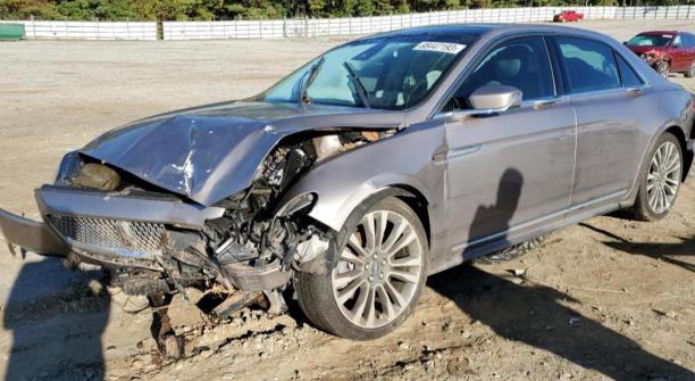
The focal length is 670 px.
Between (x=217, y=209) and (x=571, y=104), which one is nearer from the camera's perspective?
(x=217, y=209)

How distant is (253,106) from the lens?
171 inches

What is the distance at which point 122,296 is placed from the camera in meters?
4.24

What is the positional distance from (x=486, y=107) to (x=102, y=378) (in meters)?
2.55

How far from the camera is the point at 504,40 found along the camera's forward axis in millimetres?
4456

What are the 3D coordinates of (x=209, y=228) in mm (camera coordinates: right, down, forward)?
(-668, 181, 3222)

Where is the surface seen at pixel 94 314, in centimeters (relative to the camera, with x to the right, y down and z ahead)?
(-152, 75, 401)

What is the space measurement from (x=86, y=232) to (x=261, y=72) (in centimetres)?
2060

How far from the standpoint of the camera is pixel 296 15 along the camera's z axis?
7188 centimetres

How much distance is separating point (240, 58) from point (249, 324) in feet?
94.0

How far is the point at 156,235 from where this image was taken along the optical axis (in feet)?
10.7

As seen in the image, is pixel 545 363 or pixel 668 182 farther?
pixel 668 182

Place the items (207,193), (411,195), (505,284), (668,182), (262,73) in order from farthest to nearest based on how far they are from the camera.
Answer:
(262,73)
(668,182)
(505,284)
(411,195)
(207,193)

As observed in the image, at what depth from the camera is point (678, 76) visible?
23.1 m

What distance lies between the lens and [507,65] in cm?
446

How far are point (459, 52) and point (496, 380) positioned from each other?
205 cm

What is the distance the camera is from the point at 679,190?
674 cm

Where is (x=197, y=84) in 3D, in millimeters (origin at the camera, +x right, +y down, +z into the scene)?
(-4219, -2961, 18657)

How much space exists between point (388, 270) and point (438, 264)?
0.40 metres

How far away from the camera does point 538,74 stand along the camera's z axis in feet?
15.1

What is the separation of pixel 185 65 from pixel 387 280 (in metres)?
24.4

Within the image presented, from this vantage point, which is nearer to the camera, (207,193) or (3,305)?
(207,193)

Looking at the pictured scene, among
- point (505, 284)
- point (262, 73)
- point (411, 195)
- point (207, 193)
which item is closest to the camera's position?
point (207, 193)
